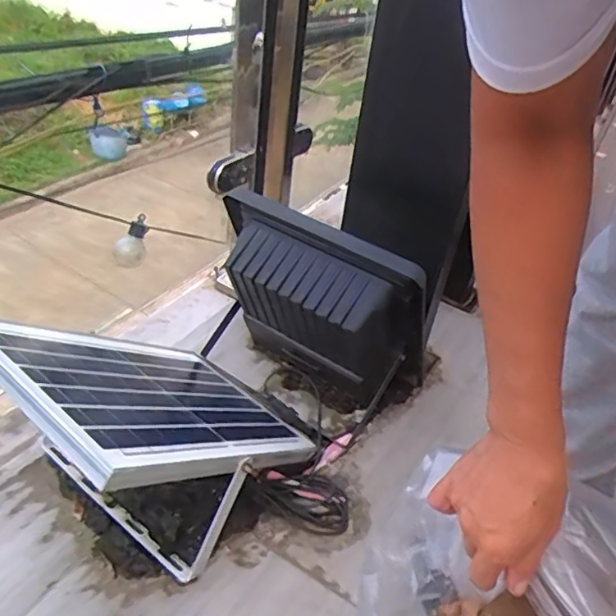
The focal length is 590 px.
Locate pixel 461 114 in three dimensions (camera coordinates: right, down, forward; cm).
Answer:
(17.4, -22.0, 66.2)

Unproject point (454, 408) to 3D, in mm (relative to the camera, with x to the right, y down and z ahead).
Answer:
(201, 139, 812)

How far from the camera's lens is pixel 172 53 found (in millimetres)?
1178

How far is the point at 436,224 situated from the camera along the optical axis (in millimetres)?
719

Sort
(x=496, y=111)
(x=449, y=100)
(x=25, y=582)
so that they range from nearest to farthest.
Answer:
(x=496, y=111) < (x=25, y=582) < (x=449, y=100)

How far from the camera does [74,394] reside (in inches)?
19.31

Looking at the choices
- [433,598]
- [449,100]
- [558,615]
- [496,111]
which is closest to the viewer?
[496,111]

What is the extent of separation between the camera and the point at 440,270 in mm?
735

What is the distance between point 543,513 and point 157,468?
0.895ft

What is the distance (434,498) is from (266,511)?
0.269 m

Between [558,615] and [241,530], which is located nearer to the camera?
[558,615]

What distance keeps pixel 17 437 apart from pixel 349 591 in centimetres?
40.9

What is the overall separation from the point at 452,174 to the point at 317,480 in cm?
38.9

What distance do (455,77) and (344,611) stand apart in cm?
56.0

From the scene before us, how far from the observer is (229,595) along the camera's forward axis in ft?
1.883

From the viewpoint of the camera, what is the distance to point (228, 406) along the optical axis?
26.59 inches

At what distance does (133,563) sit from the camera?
590mm

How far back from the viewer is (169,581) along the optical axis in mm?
581

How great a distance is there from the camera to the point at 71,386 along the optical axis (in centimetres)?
49.8

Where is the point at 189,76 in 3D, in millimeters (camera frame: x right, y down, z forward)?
(-242, -475, 1214)

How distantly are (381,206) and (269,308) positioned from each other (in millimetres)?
187

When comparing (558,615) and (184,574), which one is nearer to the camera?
(558,615)
